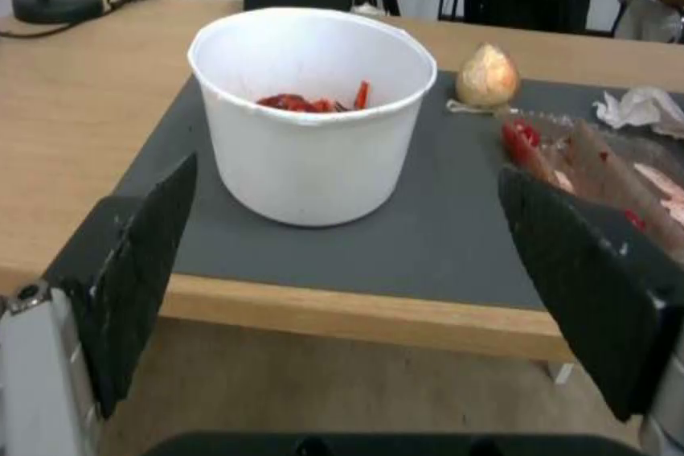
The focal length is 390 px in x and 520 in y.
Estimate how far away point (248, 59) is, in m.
0.440
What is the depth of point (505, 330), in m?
0.284
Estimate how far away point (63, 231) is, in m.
0.325
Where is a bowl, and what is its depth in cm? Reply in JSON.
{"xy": [308, 128], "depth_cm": 28.1}
